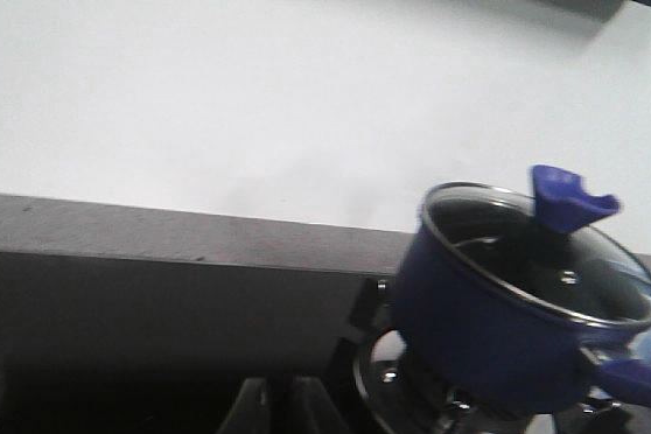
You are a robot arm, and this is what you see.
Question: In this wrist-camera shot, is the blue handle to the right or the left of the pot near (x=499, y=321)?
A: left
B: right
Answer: B

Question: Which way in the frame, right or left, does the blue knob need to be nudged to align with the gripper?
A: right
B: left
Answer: B

